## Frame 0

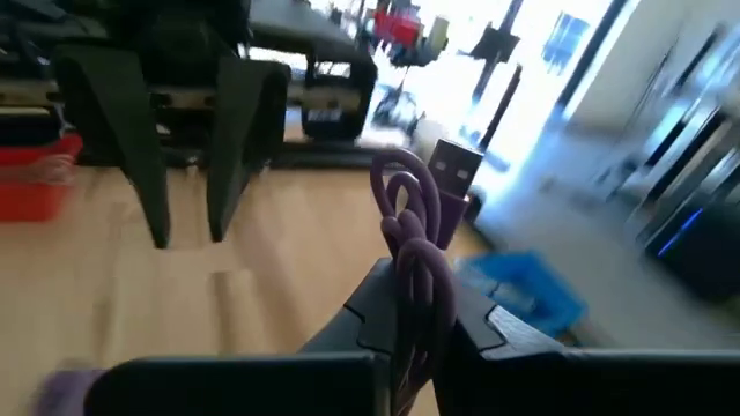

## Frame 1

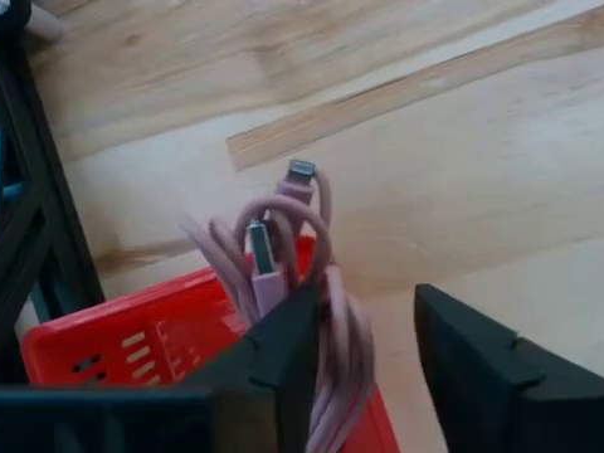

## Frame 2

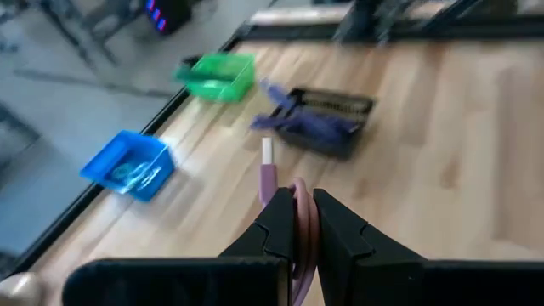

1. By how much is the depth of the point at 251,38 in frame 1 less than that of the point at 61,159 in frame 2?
1.92 m
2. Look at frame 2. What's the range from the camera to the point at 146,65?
2.89 m
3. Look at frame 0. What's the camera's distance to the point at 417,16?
2.30 m
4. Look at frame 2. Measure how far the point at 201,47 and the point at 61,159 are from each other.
1.67 m
